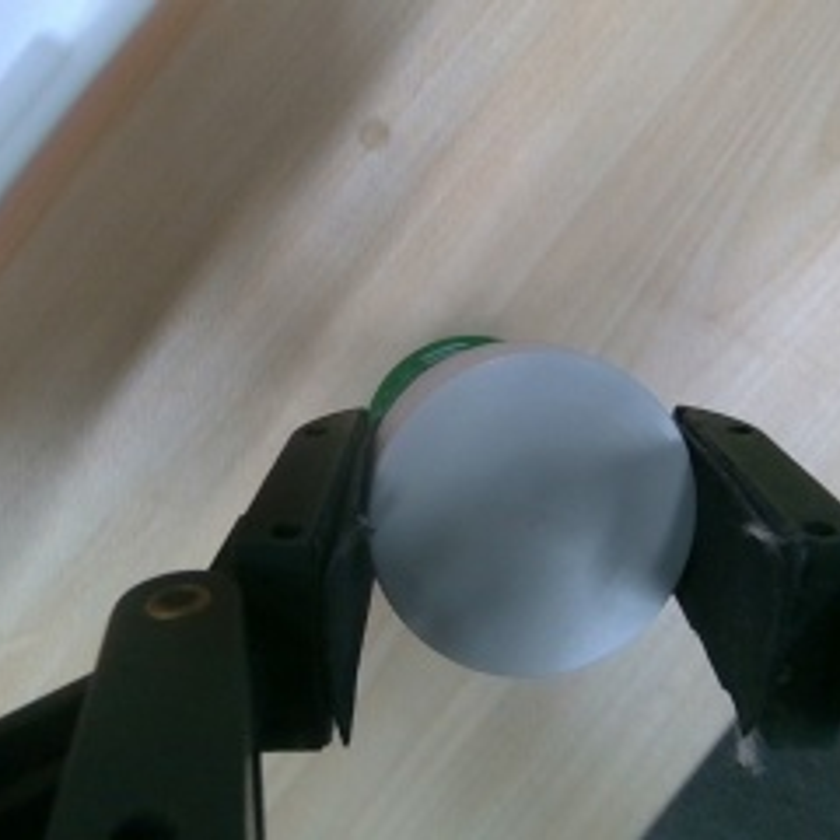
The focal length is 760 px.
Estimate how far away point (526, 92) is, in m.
0.156
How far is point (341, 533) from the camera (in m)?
0.081
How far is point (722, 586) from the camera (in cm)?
8.5
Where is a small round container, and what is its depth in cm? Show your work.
Position in the image: (530, 526)
Edges: (365, 502), (694, 515)
Size in pixels = √((694 − 365)² + (515 − 502)²) = 329 px
Actual size ≈ 4.0 cm
Depth = focal length × actual size / size in pixels = 760 × 4.0 / 329 = 9.2 cm
